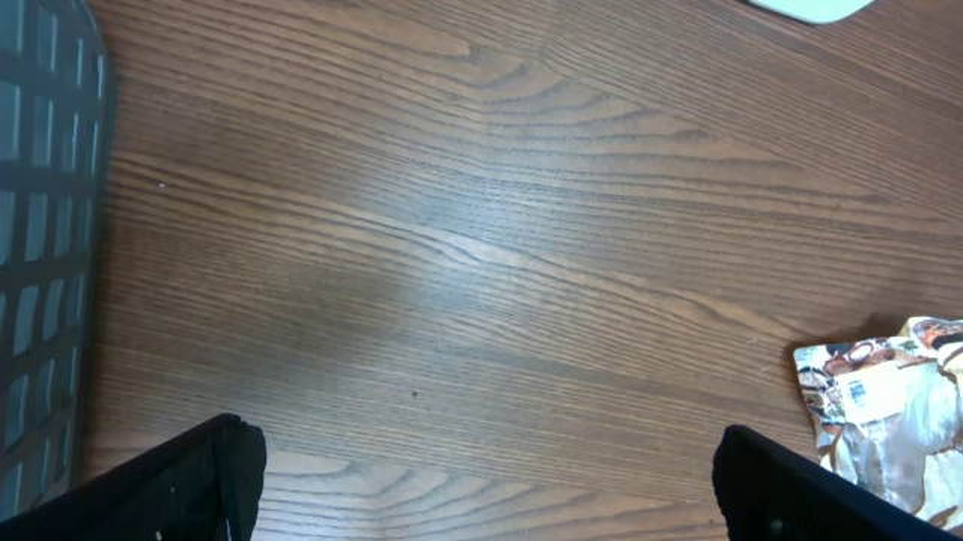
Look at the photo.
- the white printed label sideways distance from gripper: Right: 30 centimetres.
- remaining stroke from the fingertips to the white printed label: 23 centimetres.
